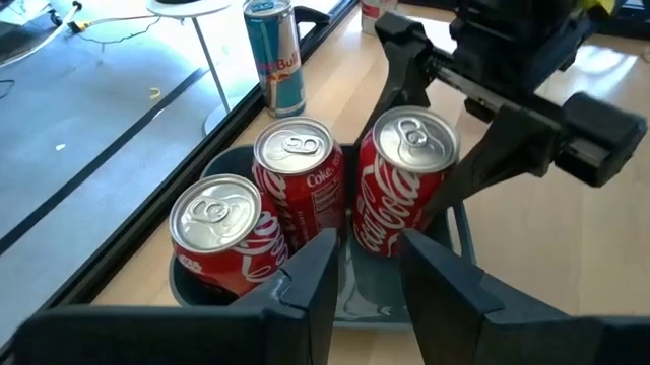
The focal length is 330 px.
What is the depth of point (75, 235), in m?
1.354
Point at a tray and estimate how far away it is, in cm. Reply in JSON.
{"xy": [371, 305], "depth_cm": 26.7}
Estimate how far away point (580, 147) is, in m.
0.163
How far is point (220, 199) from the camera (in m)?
0.199
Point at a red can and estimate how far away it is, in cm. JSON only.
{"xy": [231, 247], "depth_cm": 18.0}
